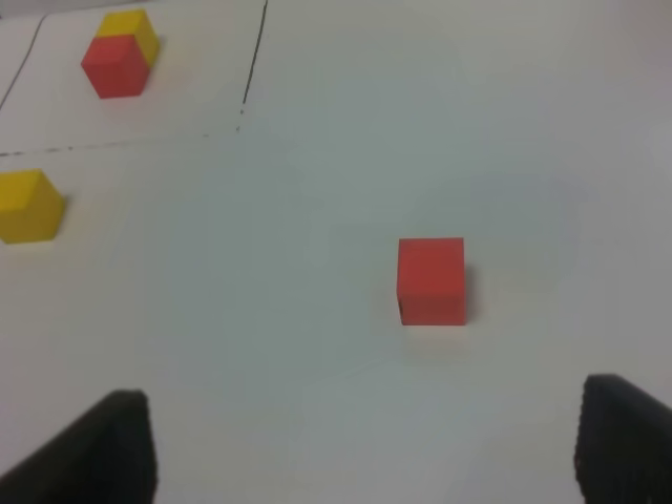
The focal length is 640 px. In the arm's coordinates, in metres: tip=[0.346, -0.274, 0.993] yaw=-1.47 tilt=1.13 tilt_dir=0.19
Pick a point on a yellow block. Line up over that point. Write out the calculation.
Yellow block: at (32, 205)
Going straight down, the gripper lands: below the image
Gap right in the image ≈ -0.255 m
Gap up in the image ≈ 0.291 m
Image right, in the arm's axes = (cos(yaw), sin(yaw)) = (cos(-1.47), sin(-1.47)) = (0.101, -0.995)
Image up, in the arm's axes = (-sin(yaw), cos(yaw)) = (0.995, 0.101)
Move = gap right × image right + gap up × image up = -0.255 × (0.101, -0.995) + 0.291 × (0.995, 0.101) = (0.264, 0.283) m
New position = tip + move = (0.346, -0.274) + (0.264, 0.283) = (0.610, 0.009) m
Distance to move = √(0.264² + 0.283²) = 0.387 m
Lined up before moving (within 0.02 m)? 0.387 ≥ 0.02, so no
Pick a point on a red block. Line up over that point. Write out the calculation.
Red block: at (431, 268)
Going straight down, the gripper lands: below the image
Gap right in the image ≈ 0.028 m
Gap up in the image ≈ 0.187 m
Image right, in the arm's axes = (cos(yaw), sin(yaw)) = (cos(-1.47), sin(-1.47)) = (0.101, -0.995)
Image up, in the arm's axes = (-sin(yaw), cos(yaw)) = (0.995, 0.101)
Move = gap right × image right + gap up × image up = 0.028 × (0.101, -0.995) + 0.187 × (0.995, 0.101) = (0.189, -0.009) m
New position = tip + move = (0.346, -0.274) + (0.189, -0.009) = (0.535, -0.283) m
Distance to move = √(0.189² + (-0.009)²) = 0.189 m
Lined up before moving (within 0.02 m)? 0.189 ≥ 0.02, so no
